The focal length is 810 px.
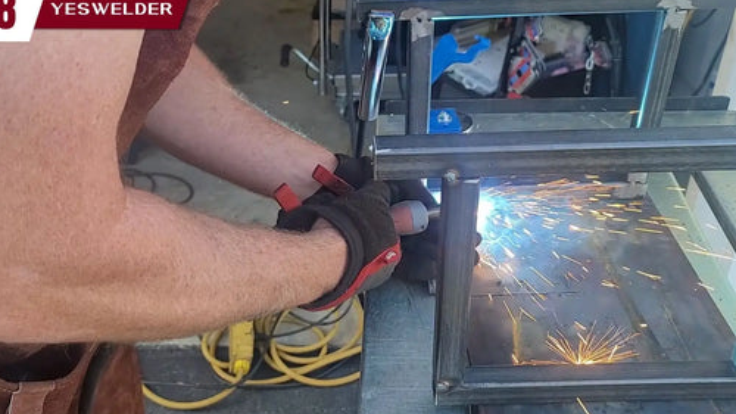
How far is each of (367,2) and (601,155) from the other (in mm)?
498

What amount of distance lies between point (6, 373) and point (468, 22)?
1960 millimetres

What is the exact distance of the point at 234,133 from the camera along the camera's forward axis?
1167mm

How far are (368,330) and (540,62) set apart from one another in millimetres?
1664

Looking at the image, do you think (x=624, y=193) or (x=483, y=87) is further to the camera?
(x=483, y=87)

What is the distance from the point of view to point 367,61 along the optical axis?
3.73 feet

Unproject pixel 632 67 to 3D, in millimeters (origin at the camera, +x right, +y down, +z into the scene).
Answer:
(840, -445, 2601)

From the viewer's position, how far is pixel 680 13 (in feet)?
3.96

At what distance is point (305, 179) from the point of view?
1.17 meters

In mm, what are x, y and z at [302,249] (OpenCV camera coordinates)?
(-74, 48, 908)

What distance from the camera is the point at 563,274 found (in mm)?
1162

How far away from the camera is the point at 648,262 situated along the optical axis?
118 cm

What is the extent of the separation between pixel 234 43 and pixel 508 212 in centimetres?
290

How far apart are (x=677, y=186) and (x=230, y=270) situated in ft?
2.78

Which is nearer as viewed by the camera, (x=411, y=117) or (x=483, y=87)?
(x=411, y=117)

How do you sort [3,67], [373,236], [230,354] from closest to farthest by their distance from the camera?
[3,67]
[373,236]
[230,354]

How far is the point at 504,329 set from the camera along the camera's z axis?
1.08 meters

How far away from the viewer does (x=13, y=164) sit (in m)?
0.56

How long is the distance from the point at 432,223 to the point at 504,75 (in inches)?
61.8

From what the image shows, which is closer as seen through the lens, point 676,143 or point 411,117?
point 676,143

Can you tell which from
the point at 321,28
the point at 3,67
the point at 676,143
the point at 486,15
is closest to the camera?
the point at 3,67

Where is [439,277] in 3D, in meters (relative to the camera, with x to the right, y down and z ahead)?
(0.08, 0.08, 0.89)

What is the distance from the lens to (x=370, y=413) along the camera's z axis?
0.93 metres
